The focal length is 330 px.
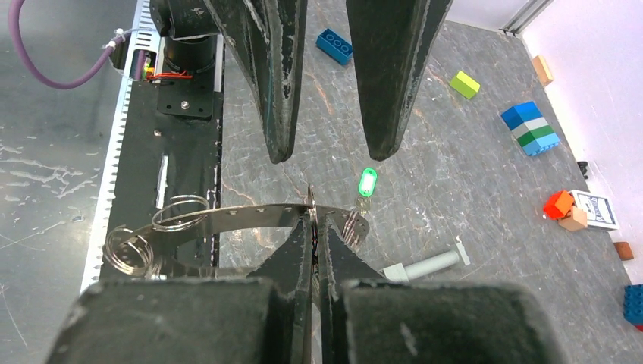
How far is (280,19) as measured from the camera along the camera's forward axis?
0.288 ft

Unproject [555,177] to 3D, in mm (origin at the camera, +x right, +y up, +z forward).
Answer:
(457, 10, 630)

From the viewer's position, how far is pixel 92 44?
443 mm

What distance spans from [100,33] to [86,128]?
6.13 inches

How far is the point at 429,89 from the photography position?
0.62 metres

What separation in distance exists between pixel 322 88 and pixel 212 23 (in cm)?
20.7

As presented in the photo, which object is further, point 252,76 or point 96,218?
point 96,218

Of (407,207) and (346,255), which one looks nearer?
(346,255)

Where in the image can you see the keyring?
(180, 211)

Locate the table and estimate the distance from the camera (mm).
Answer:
(470,152), 586 mm

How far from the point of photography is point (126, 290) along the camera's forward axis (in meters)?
0.03

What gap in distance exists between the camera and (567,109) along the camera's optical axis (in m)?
0.73

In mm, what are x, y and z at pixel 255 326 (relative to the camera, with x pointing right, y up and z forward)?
(-6, -14, 32)

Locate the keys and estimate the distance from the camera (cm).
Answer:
(368, 184), 48.4 cm

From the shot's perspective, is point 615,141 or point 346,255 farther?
point 615,141

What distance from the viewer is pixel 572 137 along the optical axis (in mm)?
703

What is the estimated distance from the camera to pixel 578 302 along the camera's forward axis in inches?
20.58

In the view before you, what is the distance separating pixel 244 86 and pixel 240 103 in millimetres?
32

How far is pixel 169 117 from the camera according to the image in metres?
0.43

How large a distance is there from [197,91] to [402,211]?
0.34 m
